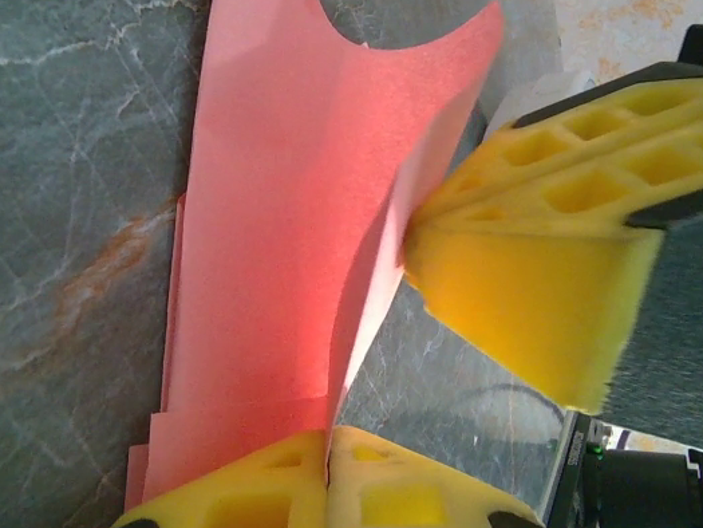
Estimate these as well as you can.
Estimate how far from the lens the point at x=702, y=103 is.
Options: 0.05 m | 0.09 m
0.09 m
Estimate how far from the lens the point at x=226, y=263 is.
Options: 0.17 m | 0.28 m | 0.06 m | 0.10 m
0.10 m
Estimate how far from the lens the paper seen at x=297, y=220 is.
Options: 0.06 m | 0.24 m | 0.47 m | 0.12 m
0.12 m
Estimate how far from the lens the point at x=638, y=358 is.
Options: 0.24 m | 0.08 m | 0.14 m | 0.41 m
0.08 m
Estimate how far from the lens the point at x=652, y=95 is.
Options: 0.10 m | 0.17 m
0.10 m
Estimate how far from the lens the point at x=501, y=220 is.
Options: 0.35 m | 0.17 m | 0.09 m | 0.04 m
0.09 m
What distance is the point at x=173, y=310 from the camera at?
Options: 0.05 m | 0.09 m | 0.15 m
0.09 m
